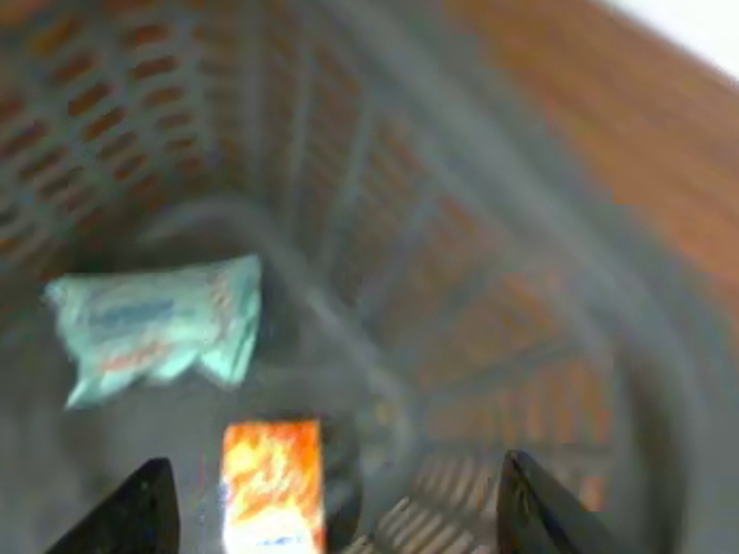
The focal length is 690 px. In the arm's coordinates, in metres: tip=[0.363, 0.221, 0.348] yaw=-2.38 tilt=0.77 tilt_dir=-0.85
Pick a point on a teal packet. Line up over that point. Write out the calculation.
Teal packet: at (160, 327)
Spot straight below the gripper: (317, 480)
Gap right in the image ~ -0.092 m
Gap up in the image ~ 0.082 m
Image right, in the arm's axes = (cos(yaw), sin(yaw)) = (cos(-2.38), sin(-2.38)) = (-0.724, -0.690)
Image up, in the arm's axes = (-sin(yaw), cos(yaw)) = (0.690, -0.724)
Move = gap right * image right + gap up * image up = -0.092 * (-0.724, -0.690) + 0.082 * (0.690, -0.724) = (0.123, 0.004) m
New position = tip + move = (0.363, 0.221) + (0.123, 0.004) = (0.486, 0.225) m
Distance to move = sqrt(0.123**2 + 0.004**2) = 0.123 m
Lined up to begin with (within 0.02 m)? 0.123 >= 0.02, so no
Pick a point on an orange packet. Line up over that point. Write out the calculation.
Orange packet: at (273, 491)
Spot straight below the gripper: (317, 480)
Gap right in the image ~ -0.024 m
Gap up in the image ~ -0.006 m
Image right, in the arm's axes = (cos(yaw), sin(yaw)) = (cos(-2.38), sin(-2.38)) = (-0.724, -0.690)
Image up, in the arm's axes = (-sin(yaw), cos(yaw)) = (0.690, -0.724)
Move = gap right * image right + gap up * image up = -0.024 * (-0.724, -0.690) + (-0.006) * (0.690, -0.724) = (0.013, 0.021) m
New position = tip + move = (0.363, 0.221) + (0.013, 0.021) = (0.376, 0.242) m
Distance to move = sqrt(0.013**2 + 0.021**2) = 0.025 m
Lined up to begin with (within 0.02 m)? 0.025 >= 0.02, so no
